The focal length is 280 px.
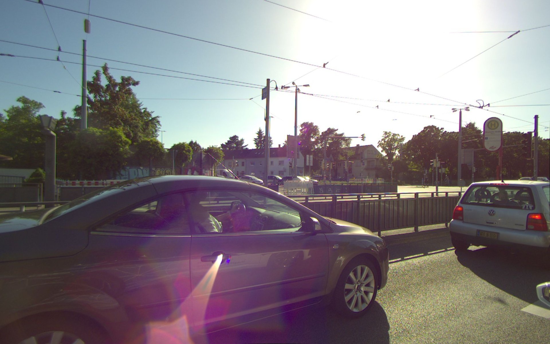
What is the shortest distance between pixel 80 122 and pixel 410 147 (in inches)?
2636

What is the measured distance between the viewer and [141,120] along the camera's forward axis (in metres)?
43.3

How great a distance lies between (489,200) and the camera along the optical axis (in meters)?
5.31

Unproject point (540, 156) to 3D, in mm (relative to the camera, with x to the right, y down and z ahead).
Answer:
(71944, -4704, 76922)

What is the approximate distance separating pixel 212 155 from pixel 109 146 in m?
11.1

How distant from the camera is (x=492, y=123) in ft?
33.3

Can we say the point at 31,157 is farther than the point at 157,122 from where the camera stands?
No

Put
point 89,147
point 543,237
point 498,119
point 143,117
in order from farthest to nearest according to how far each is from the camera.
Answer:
point 143,117 → point 89,147 → point 498,119 → point 543,237

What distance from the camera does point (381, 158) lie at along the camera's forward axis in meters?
76.3

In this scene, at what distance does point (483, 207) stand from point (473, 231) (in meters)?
0.48

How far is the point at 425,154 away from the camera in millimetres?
66402

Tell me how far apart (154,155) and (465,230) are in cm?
2167

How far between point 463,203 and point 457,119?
2057 inches

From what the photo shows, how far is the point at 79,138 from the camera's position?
62.5 feet

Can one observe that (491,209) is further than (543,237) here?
Yes

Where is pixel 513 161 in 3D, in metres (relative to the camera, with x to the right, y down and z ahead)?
(63.77, -3.15, 76.19)

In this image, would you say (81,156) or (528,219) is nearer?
(528,219)

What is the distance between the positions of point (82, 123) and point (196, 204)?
21.1 metres

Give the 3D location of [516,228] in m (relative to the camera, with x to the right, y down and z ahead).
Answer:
(4.11, 0.90, 4.84)

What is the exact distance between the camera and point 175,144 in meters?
24.1

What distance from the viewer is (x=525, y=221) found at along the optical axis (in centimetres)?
487

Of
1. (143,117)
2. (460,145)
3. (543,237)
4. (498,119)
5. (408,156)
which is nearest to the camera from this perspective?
(543,237)

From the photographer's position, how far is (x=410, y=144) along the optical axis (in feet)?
225
